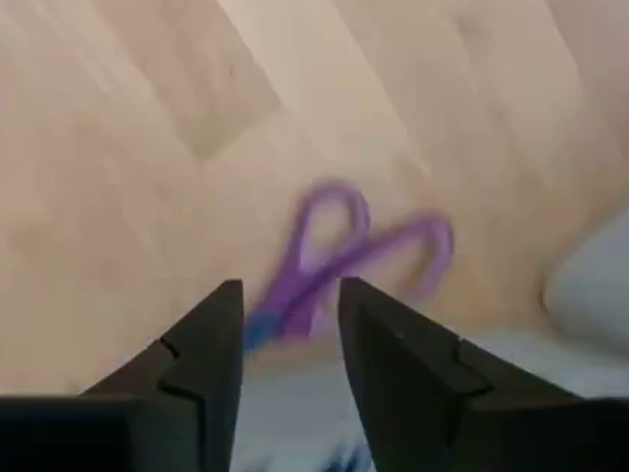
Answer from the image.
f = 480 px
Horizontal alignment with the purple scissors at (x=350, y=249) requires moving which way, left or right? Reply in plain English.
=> In this image, the purple scissors at (x=350, y=249) sits on the gripper's right.
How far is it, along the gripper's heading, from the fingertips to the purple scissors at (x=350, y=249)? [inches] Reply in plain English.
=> Only counting the approach direction, the purple scissors at (x=350, y=249) is forward of the fingertip plane by 5.1 in.
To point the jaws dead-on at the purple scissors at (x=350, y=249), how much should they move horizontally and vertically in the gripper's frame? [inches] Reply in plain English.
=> The sideways and vertical offset from the gripper's axis to the purple scissors at (x=350, y=249) is 1.7 in to the right and 1.9 in down.
